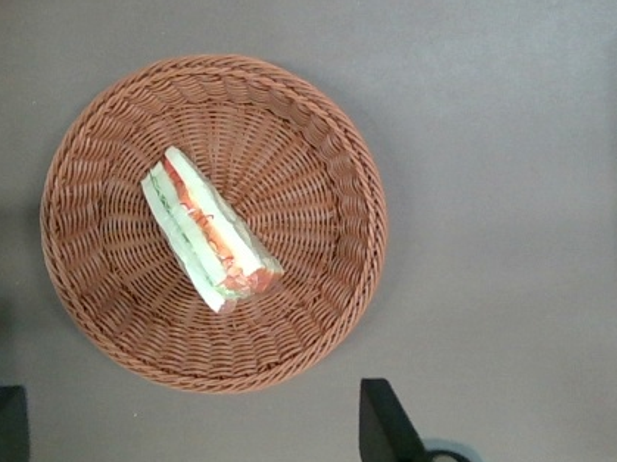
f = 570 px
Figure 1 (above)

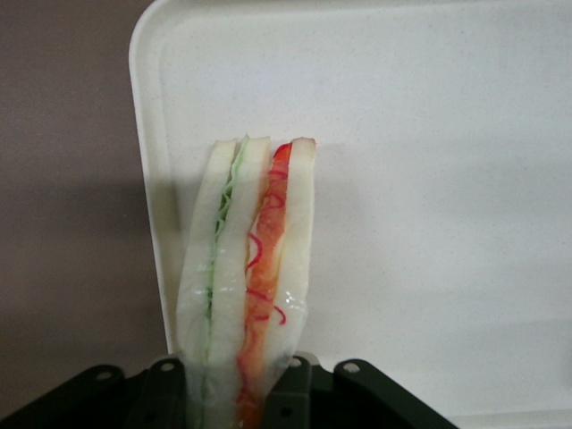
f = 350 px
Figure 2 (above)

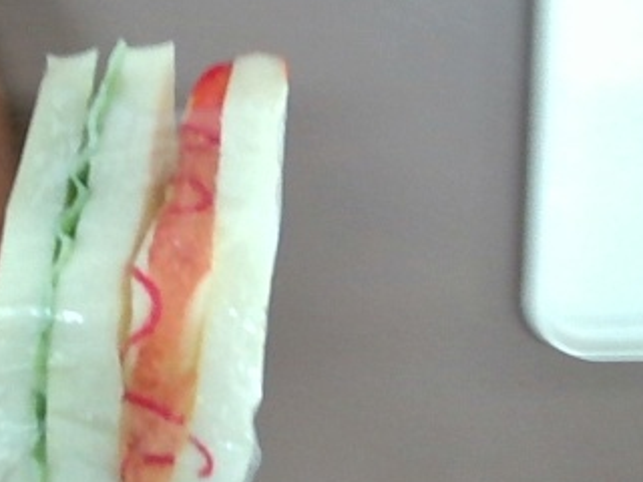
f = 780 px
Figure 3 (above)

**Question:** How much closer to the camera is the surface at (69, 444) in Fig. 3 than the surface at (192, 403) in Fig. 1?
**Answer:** 457 millimetres.

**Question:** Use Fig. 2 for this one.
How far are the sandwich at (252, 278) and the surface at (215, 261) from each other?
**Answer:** About 16 millimetres.

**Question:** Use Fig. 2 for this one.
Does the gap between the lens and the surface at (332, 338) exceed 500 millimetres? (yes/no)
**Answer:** No.

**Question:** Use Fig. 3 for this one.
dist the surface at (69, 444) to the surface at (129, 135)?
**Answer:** About 63 millimetres.

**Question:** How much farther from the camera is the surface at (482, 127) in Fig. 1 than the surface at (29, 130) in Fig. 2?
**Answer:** 346 millimetres.

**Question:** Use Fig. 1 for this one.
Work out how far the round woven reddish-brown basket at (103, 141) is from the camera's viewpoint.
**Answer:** About 480 millimetres.

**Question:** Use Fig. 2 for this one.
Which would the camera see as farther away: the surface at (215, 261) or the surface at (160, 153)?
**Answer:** The surface at (160, 153).

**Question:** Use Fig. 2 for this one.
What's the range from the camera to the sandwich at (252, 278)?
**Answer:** About 127 millimetres.

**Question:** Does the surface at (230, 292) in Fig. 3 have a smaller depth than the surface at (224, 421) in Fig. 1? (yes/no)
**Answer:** Yes.

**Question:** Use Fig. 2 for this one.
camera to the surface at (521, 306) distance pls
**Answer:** About 206 millimetres.

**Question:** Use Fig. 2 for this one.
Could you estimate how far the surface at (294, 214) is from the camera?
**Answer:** About 145 millimetres.

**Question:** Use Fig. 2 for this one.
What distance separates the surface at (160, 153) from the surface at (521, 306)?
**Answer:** About 227 millimetres.

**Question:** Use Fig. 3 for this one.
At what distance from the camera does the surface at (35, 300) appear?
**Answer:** About 130 millimetres.

